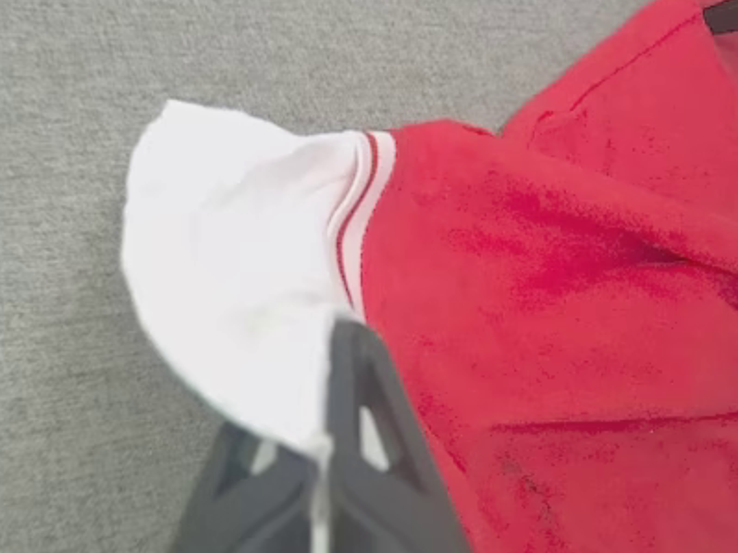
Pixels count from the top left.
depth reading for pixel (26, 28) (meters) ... 0.227
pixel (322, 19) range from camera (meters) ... 0.276
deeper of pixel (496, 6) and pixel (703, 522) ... pixel (496, 6)
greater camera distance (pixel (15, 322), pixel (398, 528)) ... pixel (15, 322)
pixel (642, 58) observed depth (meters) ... 0.334
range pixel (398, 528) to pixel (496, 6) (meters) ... 0.272
